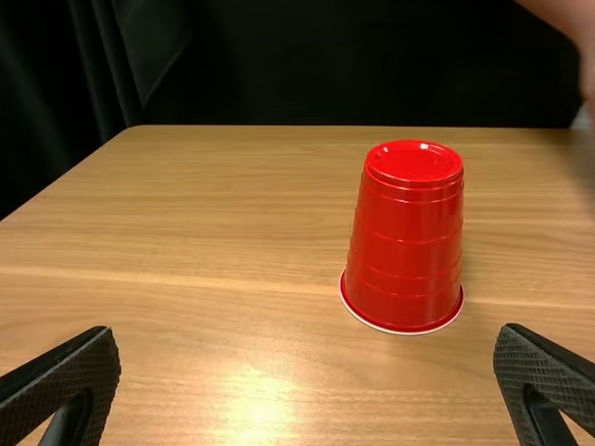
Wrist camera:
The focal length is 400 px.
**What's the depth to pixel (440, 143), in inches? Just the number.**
21.1

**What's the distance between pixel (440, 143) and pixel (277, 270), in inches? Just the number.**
12.7

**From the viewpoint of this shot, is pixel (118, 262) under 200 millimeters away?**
no

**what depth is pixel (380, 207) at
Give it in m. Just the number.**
0.246

